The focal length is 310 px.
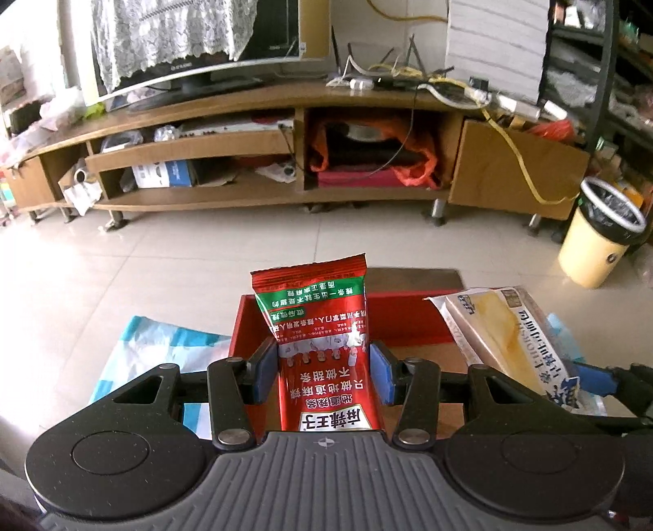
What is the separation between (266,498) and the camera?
42mm

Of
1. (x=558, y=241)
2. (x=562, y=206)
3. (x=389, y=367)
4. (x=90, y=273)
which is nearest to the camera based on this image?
(x=389, y=367)

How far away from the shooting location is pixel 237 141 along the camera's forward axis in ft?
2.185

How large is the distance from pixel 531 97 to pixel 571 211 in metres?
0.461

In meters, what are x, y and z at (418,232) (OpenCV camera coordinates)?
(0.276, -0.131, 0.879)

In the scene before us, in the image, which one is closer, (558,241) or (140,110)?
(140,110)

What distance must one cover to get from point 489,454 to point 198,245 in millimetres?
902

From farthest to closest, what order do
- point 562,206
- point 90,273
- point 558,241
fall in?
point 558,241, point 90,273, point 562,206

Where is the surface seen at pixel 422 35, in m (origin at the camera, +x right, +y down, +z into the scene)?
(0.324, -0.812, 0.753)

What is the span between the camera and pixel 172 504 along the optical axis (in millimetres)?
37

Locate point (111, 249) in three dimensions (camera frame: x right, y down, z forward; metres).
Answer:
(-0.726, -0.092, 0.846)

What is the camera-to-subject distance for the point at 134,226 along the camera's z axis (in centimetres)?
92.9

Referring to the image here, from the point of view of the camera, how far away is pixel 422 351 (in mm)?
298

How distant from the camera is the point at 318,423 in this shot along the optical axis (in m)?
0.131

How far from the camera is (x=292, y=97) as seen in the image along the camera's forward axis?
631mm

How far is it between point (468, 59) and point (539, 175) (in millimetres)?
487

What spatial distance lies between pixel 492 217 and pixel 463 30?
68.1 centimetres

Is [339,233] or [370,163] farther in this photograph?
[339,233]

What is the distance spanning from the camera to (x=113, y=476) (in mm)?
39

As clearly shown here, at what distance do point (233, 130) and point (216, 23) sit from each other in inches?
15.33

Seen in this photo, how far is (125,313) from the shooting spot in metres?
0.662

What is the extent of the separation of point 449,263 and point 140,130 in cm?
97.2

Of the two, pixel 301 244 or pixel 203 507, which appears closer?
pixel 203 507
